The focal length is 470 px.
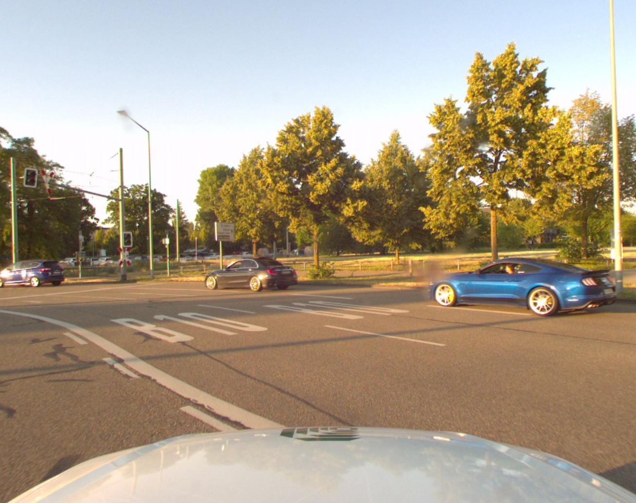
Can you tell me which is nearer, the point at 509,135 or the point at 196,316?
the point at 196,316

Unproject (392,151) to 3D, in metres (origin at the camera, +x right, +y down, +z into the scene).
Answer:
(5.10, -6.77, 32.28)

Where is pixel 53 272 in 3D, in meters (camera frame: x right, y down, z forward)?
(-15.31, 1.19, 27.25)

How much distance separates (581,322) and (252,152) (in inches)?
1277

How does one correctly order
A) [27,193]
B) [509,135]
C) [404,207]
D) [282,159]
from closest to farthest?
[509,135]
[282,159]
[404,207]
[27,193]

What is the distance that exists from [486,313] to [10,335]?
1025 centimetres

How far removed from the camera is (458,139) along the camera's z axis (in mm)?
17024

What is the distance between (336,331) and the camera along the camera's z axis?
8.83 m

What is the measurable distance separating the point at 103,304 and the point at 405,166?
2316 cm

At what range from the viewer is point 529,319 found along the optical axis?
407 inches

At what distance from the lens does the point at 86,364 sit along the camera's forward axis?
6657 millimetres

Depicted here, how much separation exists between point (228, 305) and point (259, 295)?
132 inches

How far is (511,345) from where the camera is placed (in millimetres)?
7490

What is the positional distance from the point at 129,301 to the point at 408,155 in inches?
874

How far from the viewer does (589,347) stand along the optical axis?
725 centimetres

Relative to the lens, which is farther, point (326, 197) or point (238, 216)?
point (238, 216)

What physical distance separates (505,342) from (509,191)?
11856mm

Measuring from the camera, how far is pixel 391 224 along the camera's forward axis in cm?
3068

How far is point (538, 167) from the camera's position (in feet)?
57.4

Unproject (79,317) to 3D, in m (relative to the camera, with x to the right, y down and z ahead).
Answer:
(-5.79, 1.58, 11.43)

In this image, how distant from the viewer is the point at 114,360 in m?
6.92

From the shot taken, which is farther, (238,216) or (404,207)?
(238,216)

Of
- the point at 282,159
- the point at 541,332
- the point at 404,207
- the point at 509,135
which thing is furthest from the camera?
the point at 404,207
